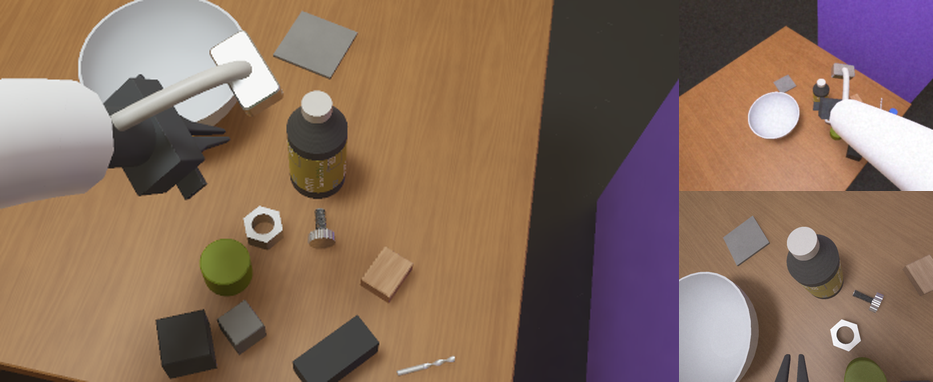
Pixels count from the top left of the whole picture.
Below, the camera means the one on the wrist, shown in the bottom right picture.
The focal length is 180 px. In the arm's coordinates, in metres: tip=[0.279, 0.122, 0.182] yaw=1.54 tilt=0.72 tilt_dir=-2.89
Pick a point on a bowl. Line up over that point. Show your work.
Bowl: pixel (715, 329)
Where the gripper would land if lowered straight down: (829, 342)
Error right in the image ~ -0.210 m
Error up in the image ~ 0.020 m
Image right, in the arm's axes = (cos(yaw), sin(yaw)) = (cos(1.54), sin(1.54)) = (0.031, 1.000)
Image up, in the arm's axes = (-sin(yaw), cos(yaw)) = (-1.000, 0.031)
Move = error right * image right + error up * image up = -0.210 * (0.031, 1.000) + 0.020 * (-1.000, 0.031) = (-0.027, -0.209) m
New position = tip + move = (0.279, 0.122) + (-0.027, -0.209) = (0.252, -0.087) m
Distance to move = sqrt((-0.027)**2 + (-0.209)**2) = 0.211 m
Lined up already (within 0.02 m)? 0.211 >= 0.02, so no
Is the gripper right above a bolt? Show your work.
Bolt: pixel (873, 301)
Where the gripper would land if lowered straight down: (829, 342)
Error right in the image ~ 0.065 m
Error up in the image ~ 0.057 m
Image right, in the arm's axes = (cos(yaw), sin(yaw)) = (cos(1.54), sin(1.54)) = (0.031, 1.000)
Image up, in the arm's axes = (-sin(yaw), cos(yaw)) = (-1.000, 0.031)
Move = error right * image right + error up * image up = 0.065 * (0.031, 1.000) + 0.057 * (-1.000, 0.031) = (-0.055, 0.067) m
New position = tip + move = (0.279, 0.122) + (-0.055, 0.067) = (0.224, 0.189) m
Distance to move = sqrt((-0.055)**2 + 0.067**2) = 0.087 m
Lined up (within 0.02 m)? 0.087 >= 0.02, so no
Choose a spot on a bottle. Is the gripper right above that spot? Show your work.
Bottle: pixel (815, 263)
Where the gripper would land if lowered straight down: (829, 342)
Error right in the image ~ 0.002 m
Error up in the image ~ 0.085 m
Image right, in the arm's axes = (cos(yaw), sin(yaw)) = (cos(1.54), sin(1.54)) = (0.031, 1.000)
Image up, in the arm's axes = (-sin(yaw), cos(yaw)) = (-1.000, 0.031)
Move = error right * image right + error up * image up = 0.002 * (0.031, 1.000) + 0.085 * (-1.000, 0.031) = (-0.085, 0.005) m
New position = tip + move = (0.279, 0.122) + (-0.085, 0.005) = (0.194, 0.127) m
Distance to move = sqrt((-0.085)**2 + 0.005**2) = 0.085 m
Lined up (within 0.02 m)? 0.085 >= 0.02, so no
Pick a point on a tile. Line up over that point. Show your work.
Tile: pixel (745, 240)
Where the gripper would land if lowered straight down: (829, 342)
Error right in the image ~ -0.163 m
Error up in the image ~ 0.193 m
Image right, in the arm's axes = (cos(yaw), sin(yaw)) = (cos(1.54), sin(1.54)) = (0.031, 1.000)
Image up, in the arm's axes = (-sin(yaw), cos(yaw)) = (-1.000, 0.031)
Move = error right * image right + error up * image up = -0.163 * (0.031, 1.000) + 0.193 * (-1.000, 0.031) = (-0.198, -0.157) m
New position = tip + move = (0.279, 0.122) + (-0.198, -0.157) = (0.081, -0.035) m
Distance to move = sqrt((-0.198)**2 + (-0.157)**2) = 0.253 m
Lined up already (within 0.02 m)? 0.253 >= 0.02, so no
